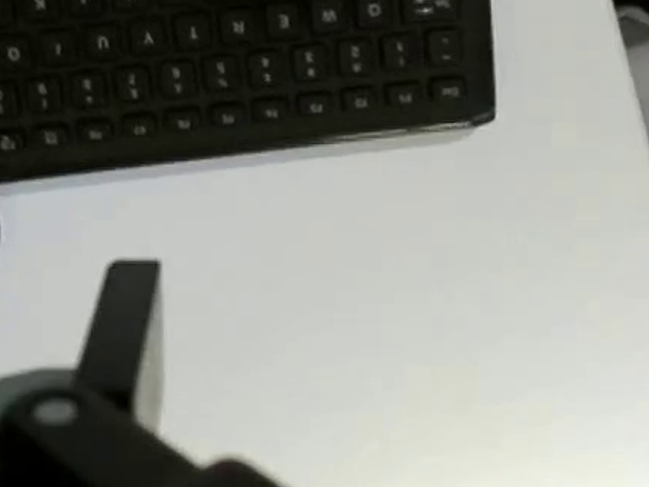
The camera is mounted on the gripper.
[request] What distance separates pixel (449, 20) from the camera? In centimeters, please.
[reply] 46.7 centimeters
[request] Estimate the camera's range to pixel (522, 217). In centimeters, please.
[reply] 52.4 centimeters
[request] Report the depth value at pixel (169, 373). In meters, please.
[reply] 0.537 meters
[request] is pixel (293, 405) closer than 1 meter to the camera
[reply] yes
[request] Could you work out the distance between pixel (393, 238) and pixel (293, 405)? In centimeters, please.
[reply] 9.9 centimeters
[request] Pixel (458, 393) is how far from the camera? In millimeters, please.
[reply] 556 millimeters
